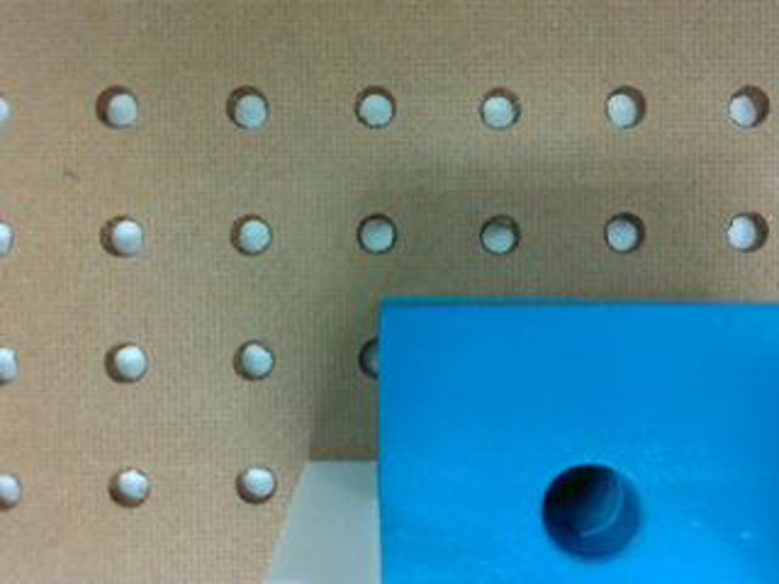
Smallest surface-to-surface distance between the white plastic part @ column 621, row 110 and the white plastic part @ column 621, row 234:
18 mm
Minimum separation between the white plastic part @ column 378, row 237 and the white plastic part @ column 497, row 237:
19 mm
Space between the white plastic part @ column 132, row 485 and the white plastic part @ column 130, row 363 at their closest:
19 mm
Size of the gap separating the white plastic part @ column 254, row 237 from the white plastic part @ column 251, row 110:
19 mm
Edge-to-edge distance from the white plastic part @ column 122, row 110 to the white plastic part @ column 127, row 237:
19 mm
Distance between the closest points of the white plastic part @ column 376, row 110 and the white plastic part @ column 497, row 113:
18 mm
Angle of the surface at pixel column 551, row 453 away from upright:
88 deg
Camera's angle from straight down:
4 deg
